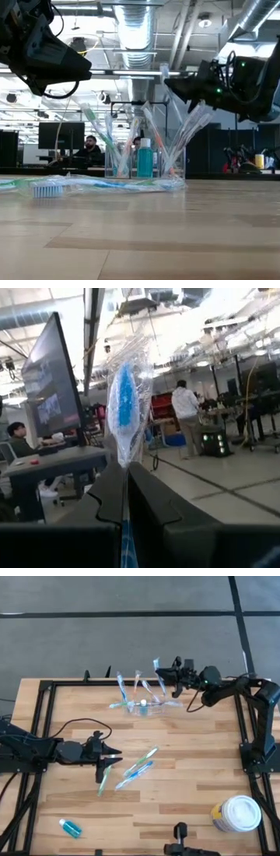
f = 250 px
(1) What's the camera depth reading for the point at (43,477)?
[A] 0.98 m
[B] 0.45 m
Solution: [A] 0.98 m
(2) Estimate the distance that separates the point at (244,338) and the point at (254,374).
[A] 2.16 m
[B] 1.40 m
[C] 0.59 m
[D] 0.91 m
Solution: [D] 0.91 m
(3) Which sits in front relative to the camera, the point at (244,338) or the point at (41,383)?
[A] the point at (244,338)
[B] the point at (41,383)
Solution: [B] the point at (41,383)
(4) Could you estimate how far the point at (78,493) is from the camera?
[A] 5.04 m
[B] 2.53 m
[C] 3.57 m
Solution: [C] 3.57 m
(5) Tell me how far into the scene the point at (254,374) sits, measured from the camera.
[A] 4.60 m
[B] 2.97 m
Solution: [A] 4.60 m
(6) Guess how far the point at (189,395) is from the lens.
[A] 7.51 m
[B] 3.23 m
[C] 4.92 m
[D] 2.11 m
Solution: [C] 4.92 m
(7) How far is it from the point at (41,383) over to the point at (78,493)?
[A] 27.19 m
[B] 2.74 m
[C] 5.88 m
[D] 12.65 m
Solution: [B] 2.74 m
